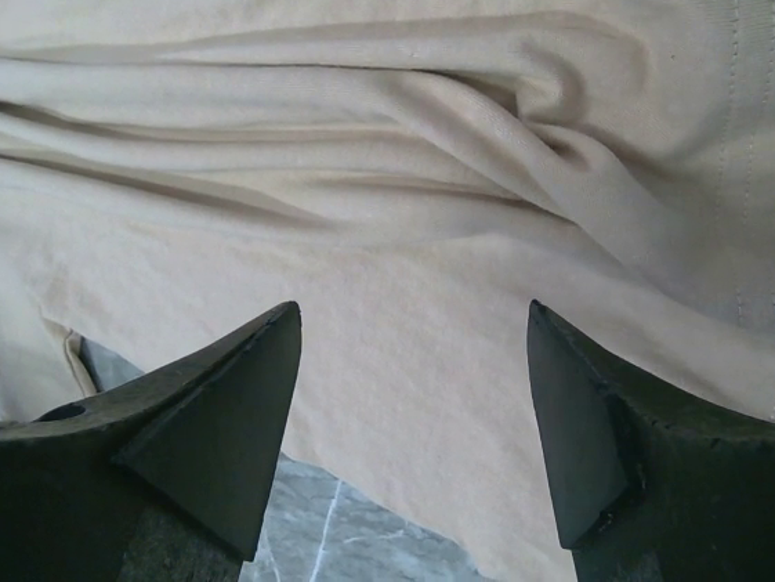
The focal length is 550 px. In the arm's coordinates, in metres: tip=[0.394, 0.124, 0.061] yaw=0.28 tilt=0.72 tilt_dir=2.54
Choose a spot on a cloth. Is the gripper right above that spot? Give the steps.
Cloth: at (412, 129)
Spot straight below the gripper: (484, 260)
Error right in the image ≈ -0.027 m
Error up in the image ≈ 0.043 m
Image right, in the arm's axes = (cos(yaw), sin(yaw)) = (cos(0.28), sin(0.28)) = (0.961, 0.276)
Image up, in the arm's axes = (-sin(yaw), cos(yaw)) = (-0.276, 0.961)
Move = error right * image right + error up * image up = -0.027 * (0.961, 0.276) + 0.043 * (-0.276, 0.961) = (-0.038, 0.034) m
Goal = tip + move = (0.394, 0.124) + (-0.038, 0.034) = (0.356, 0.158) m
Distance to move = sqrt((-0.038)^2 + 0.034^2) = 0.051 m
Lined up (within 0.02 m)? 0.051 >= 0.02, so no
